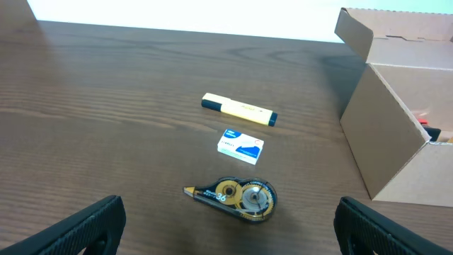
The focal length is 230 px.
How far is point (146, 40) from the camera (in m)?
0.532
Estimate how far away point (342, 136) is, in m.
0.329
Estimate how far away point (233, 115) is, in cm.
34.8
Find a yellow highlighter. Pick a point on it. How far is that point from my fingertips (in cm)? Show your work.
Where the fingertips would meet: pixel (226, 209), depth ≈ 9.5 cm
Yellow highlighter: pixel (260, 115), depth ≈ 33.6 cm
Forward = object depth - fingertip depth = 33.6 - 9.5 = 24.1 cm
Right of the fingertips ≈ 4.7 cm
Down from the fingertips ≈ -5.2 cm
Total distance = √(forward² + right² + down²) = √(24.1² + 4.7² + (-5.2)²) = 25.1 cm
